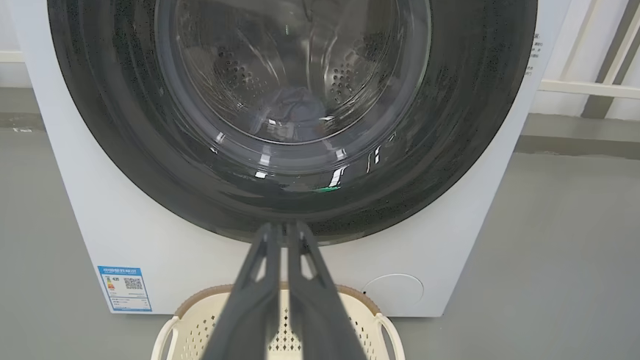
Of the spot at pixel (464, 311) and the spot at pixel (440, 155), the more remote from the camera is the spot at pixel (464, 311).
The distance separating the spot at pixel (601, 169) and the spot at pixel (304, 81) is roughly 1.266 metres.
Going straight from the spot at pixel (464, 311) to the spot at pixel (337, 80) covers 0.485 metres.
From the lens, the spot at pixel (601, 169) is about 1.227 metres away.
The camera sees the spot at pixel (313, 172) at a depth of 0.434 metres.
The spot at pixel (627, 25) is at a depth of 1.216 metres.
